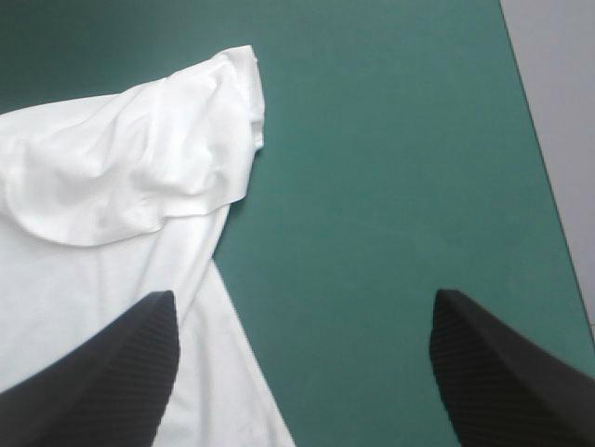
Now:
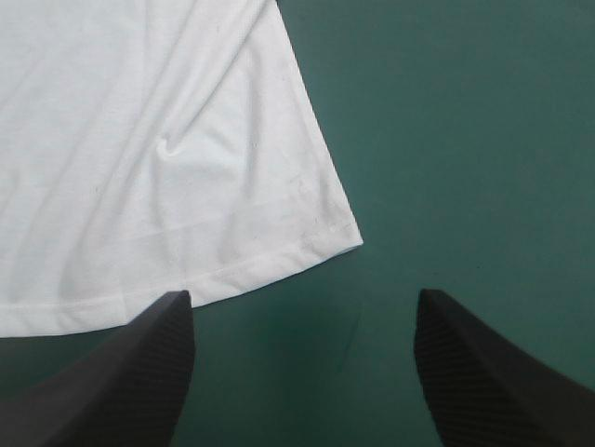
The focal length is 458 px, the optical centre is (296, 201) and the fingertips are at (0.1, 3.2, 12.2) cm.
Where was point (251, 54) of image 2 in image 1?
[197, 315]
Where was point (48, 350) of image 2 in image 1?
out of view
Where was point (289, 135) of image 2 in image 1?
[236, 385]
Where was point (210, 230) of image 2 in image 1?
out of view
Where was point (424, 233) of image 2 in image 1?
out of view
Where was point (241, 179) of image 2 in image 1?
[196, 433]
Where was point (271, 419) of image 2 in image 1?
out of view
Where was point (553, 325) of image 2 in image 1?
out of view
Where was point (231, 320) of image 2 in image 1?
out of view
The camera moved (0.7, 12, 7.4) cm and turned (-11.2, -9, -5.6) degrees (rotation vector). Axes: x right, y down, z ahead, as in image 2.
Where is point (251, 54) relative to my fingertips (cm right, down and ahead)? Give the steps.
Match in image 1: (197, 315)
Lens distortion: small
With the camera's turn undone = (197, 315) rotated by (11.2, 9, 5.6) degrees = (266, 216)
Disparity in y = 216 − 54 = 162 px
Pixels from centre = 216 − 201 = 15 px
Depth = (focal length × move down − pixels from centre × move ahead) ÷ disparity = (458 × 12 − 15 × 7.4) ÷ 162 = (5496 − 111) ÷ 162 = 5385 ÷ 162 = 33.2 cm
Right of the camera = (x − centre x) × depth ÷ focal length = (251 − 296) × 33.2 ÷ 458 = -3.3 cm
Down from the camera = (y − centre y) × depth ÷ focal length = (54 − 201) × 33.2 ÷ 458 = -10.7 cm
From the fingertips = (right, down, depth) − fingertips = (-3.3, -10.7, 33.2) − (0.1, 3.2, 12.2) = (-3.4, -13.9, 21.0) cm
Between the fingers? no
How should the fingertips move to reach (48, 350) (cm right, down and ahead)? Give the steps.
Match in image 1: out of view, so can't triangulate
Depth by eye ≈ 30.4 cm
Right of the camera ≈ -16.2 cm
Down from the camera ≈ 9.7 cm
From the fingertips = (right, down, depth) − fingertips = (-16.2, 9.7, 30.4) − (0.1, 3.2, 12.2) = (-16.3, 6.5, 18.2) cm
Between the fingers? no
